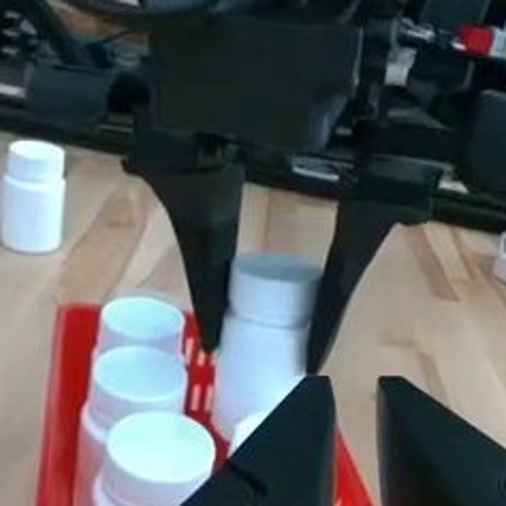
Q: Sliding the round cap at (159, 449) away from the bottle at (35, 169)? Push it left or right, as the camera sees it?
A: Right
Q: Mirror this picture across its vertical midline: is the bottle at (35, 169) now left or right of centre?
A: Right
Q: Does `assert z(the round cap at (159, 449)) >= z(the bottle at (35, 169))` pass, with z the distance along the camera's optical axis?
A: No
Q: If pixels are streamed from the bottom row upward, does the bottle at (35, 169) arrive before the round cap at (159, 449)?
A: No
